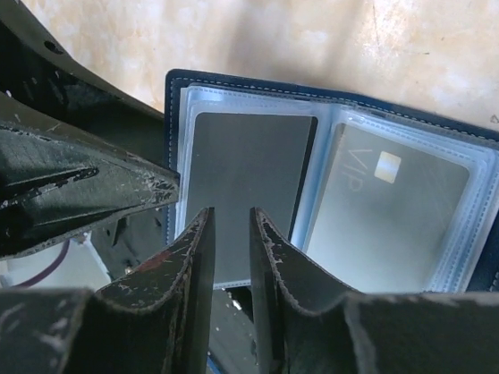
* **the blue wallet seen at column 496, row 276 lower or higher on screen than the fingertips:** lower
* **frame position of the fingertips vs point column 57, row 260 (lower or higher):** higher
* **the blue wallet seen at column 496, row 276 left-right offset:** right: 3.6 in
